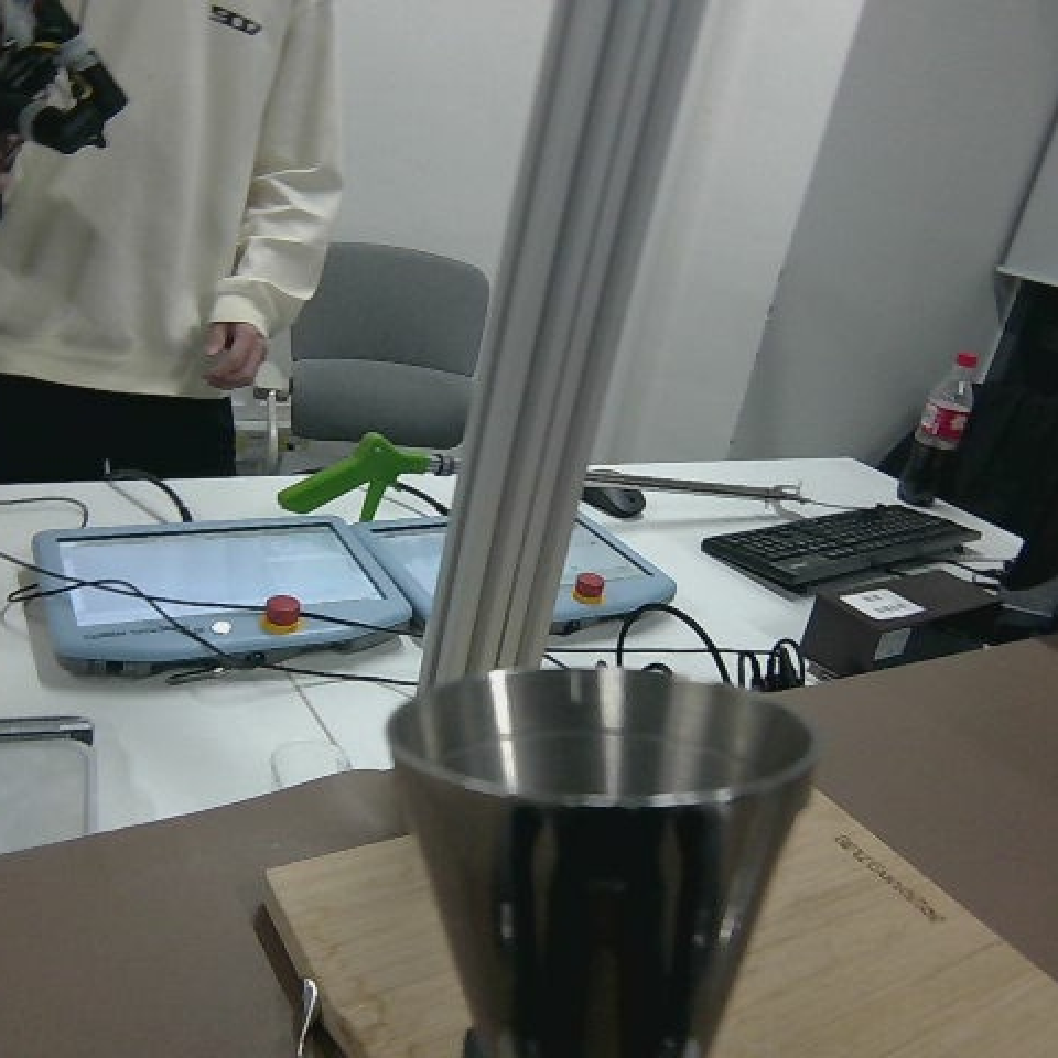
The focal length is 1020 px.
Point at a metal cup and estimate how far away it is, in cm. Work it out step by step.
Position in the image: (600, 816)
Edges: (428, 864), (772, 864)
Apparent span = 772 - 428 = 344 px
Real span ≈ 6.8 cm
Depth = focal length · real span / apparent span = 1020 · 6.8 / 344 = 20.2 cm
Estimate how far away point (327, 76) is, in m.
1.316
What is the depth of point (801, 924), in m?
0.506
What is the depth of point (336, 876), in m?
0.478
